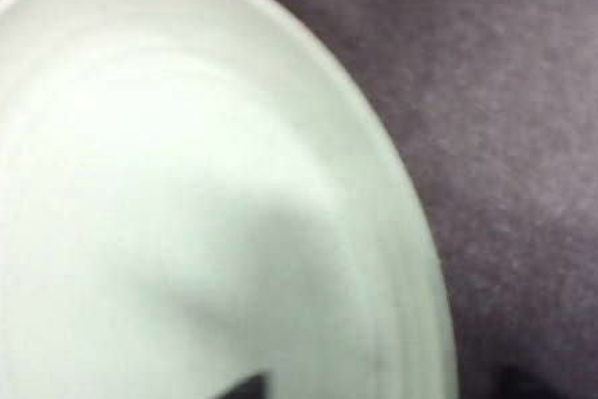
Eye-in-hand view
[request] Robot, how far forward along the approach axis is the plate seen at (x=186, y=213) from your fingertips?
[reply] 1.6 inches.
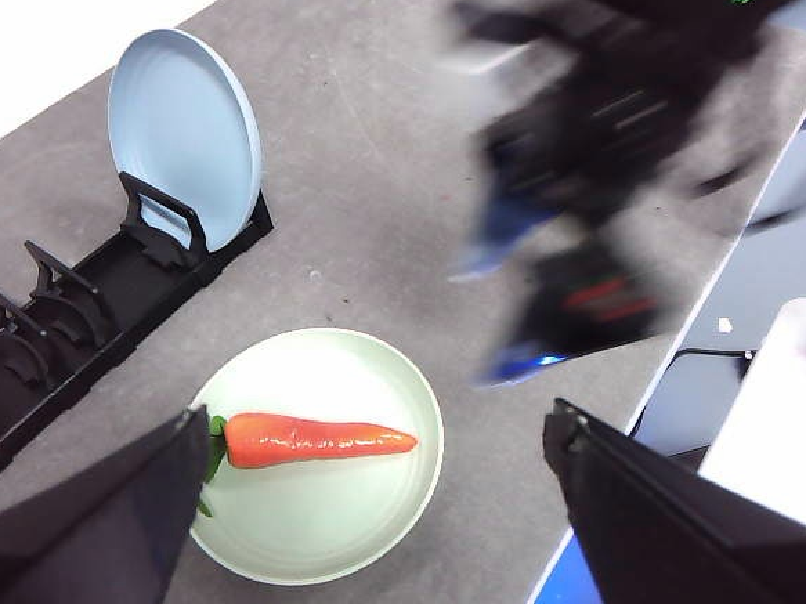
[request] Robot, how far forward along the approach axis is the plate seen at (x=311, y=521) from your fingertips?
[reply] 9.7 inches.
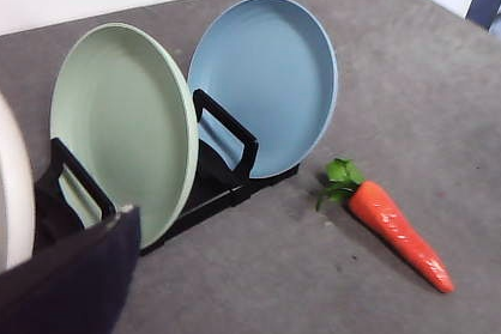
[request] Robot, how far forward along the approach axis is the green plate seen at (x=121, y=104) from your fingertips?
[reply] 14.7 inches.
